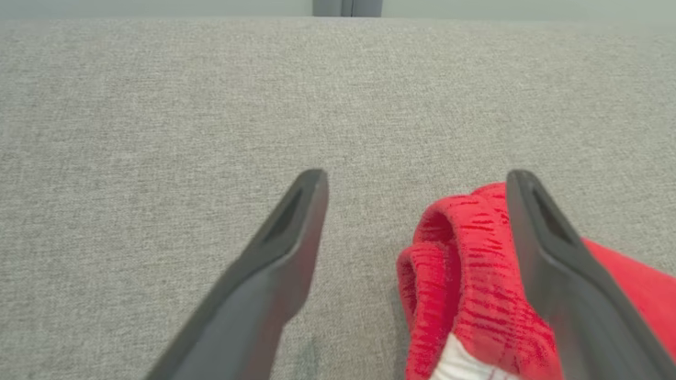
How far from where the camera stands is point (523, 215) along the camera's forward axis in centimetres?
8.8

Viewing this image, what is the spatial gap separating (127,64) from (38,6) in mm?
420

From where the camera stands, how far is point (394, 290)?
19.9cm

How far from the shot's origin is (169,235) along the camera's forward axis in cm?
21.1

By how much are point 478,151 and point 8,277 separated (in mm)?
226

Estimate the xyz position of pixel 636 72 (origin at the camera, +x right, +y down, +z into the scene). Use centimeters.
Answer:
(23.6, -9.2, 31.9)

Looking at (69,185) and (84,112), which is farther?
(84,112)

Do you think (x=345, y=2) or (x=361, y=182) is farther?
(x=345, y=2)

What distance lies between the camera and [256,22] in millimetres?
333

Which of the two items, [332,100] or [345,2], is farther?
[345,2]

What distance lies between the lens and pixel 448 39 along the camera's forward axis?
33.5 centimetres

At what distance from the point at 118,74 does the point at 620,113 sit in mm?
322

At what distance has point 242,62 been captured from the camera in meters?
0.290

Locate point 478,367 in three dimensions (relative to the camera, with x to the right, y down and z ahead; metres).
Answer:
(0.034, 0.043, 0.108)

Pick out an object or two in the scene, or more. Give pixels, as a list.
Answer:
- garment (458, 256)

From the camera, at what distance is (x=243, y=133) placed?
24.8 cm

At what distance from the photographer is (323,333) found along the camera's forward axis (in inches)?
7.40

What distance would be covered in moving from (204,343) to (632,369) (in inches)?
2.36
